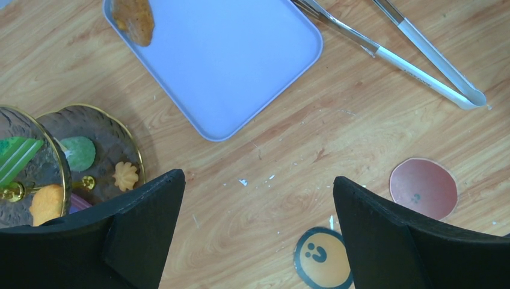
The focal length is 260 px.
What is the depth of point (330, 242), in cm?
35.4
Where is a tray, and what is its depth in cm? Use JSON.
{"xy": [233, 48], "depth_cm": 38.3}
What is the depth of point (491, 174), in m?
0.328
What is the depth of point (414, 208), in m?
0.340
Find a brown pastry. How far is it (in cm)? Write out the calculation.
Pixel: (132, 12)
Edge pixels: (116, 23), (154, 23)
Span in pixels = 154 − 116 = 38 px
True span ≈ 6.1 cm
Depth = focal length × true span / span in pixels = 260 × 6.1 / 38 = 41.7 cm
